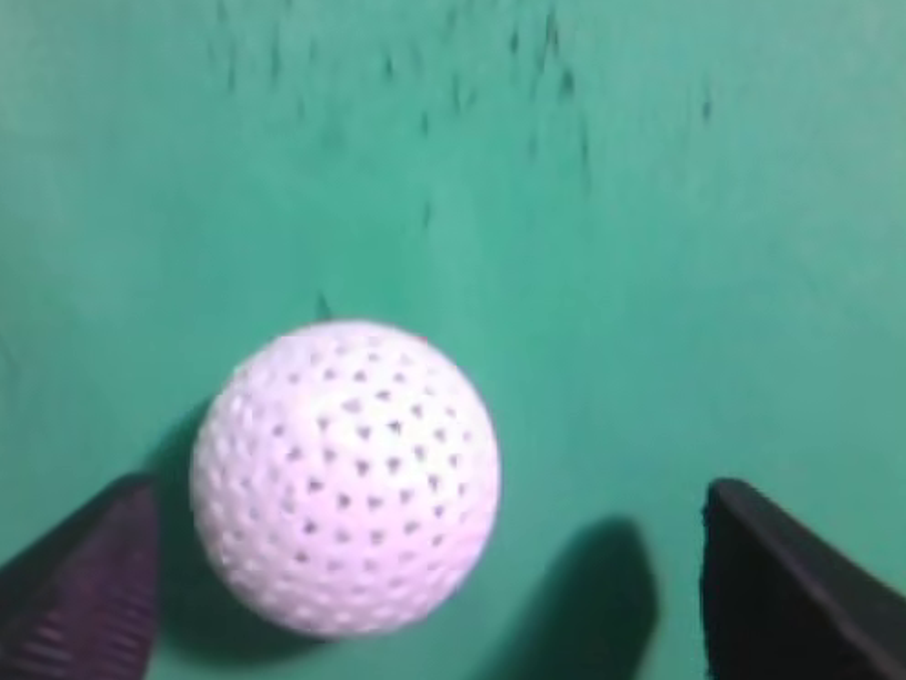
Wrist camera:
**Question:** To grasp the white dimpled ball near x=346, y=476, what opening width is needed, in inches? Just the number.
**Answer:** 1.6

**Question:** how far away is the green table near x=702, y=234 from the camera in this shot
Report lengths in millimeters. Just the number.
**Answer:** 138

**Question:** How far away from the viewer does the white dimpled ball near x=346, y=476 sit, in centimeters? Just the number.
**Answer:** 10.7

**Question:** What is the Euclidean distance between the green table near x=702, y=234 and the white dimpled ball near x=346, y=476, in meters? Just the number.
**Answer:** 0.067

